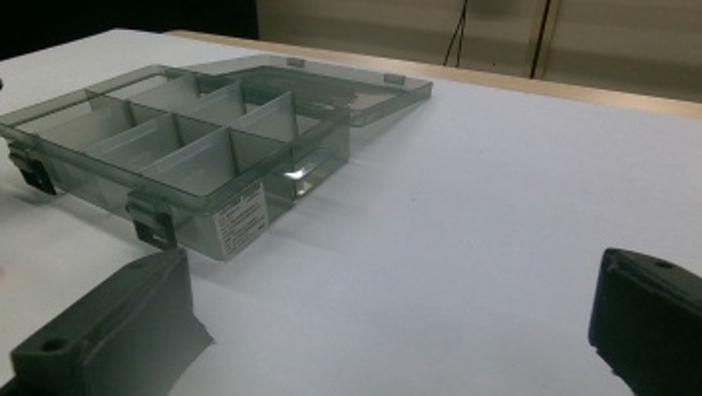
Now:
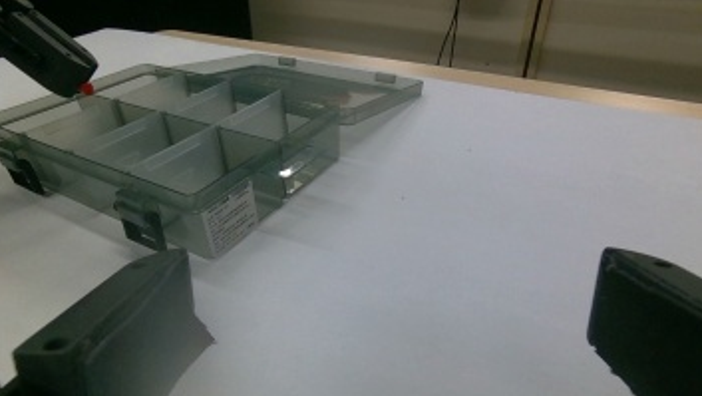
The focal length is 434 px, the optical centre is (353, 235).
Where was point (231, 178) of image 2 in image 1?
[242, 179]
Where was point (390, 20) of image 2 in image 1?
[397, 21]
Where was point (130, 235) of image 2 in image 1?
[142, 237]
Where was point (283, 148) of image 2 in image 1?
[294, 150]
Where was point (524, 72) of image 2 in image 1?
[531, 73]
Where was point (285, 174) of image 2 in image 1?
[296, 176]
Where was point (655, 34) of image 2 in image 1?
[664, 35]
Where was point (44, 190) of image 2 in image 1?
[56, 190]
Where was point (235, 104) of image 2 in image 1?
[245, 105]
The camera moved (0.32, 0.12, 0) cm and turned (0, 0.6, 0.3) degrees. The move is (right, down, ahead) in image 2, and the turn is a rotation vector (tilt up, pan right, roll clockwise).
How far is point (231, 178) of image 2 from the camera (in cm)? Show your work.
Match in image 1: (242, 179)
Lens distortion: small
Without the rotation = (242, 179) rotated by (0, -0.6, -0.3) degrees = (237, 179)
Parallax in x = 237 - 231 = 6 px, too small to triangulate
Estimated depth ≈ 21.2 cm
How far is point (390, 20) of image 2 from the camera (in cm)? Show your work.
Match in image 1: (397, 21)
Lens distortion: small
Without the rotation = (397, 21) rotated by (0, -0.6, -0.3) degrees = (391, 21)
Parallax in x = 391 - 390 = 1 px, too small to triangulate
Estimated depth ≈ 146.9 cm
